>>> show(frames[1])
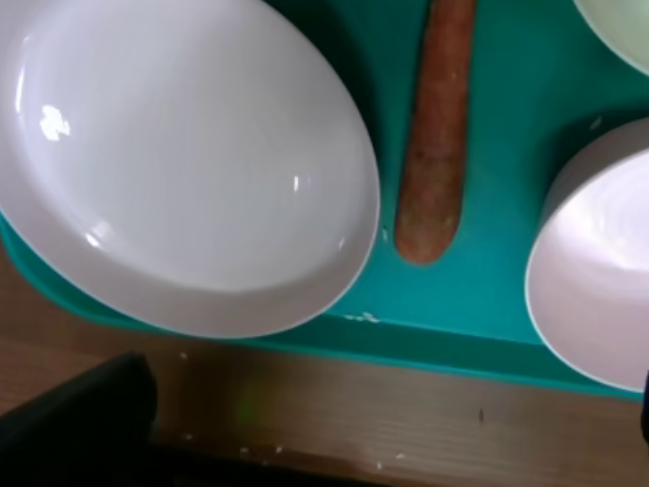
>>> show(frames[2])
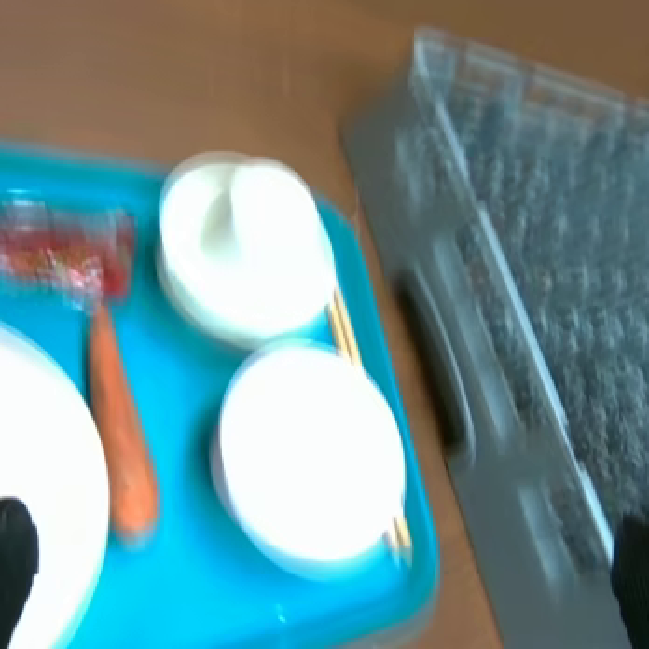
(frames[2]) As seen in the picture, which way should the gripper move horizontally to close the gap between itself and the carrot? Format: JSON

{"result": "left"}

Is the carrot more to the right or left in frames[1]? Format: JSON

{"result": "right"}

